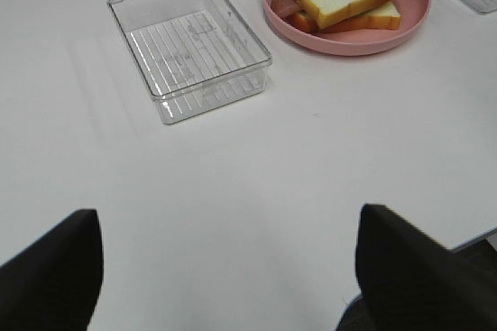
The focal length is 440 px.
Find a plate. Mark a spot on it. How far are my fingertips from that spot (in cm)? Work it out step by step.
Where the fingertips would meet: pixel (227, 238), depth ≈ 12.1 cm
Plate: pixel (360, 41), depth ≈ 54.1 cm
Ahead = object depth - fingertip depth = 54.1 - 12.1 = 42.0 cm
Right of the fingertips ≈ 16.1 cm
Down from the fingertips ≈ -12.8 cm
Total distance = √(ahead² + right² + down²) = √(42.0² + 16.1² + (-12.8)²) = 46.8 cm
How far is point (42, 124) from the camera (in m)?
0.480
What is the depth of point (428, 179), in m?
0.419
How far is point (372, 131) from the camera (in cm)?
45.9
